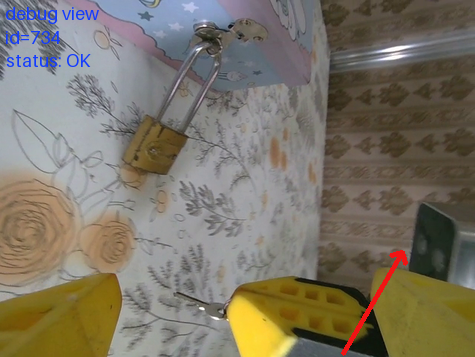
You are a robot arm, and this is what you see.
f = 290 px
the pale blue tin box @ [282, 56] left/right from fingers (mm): 21 right
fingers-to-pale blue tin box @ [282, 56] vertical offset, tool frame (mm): 63 up
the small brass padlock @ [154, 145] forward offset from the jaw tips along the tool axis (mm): 66
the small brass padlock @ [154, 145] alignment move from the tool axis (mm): 44 left, 24 up
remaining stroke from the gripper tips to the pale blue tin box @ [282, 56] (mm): 103
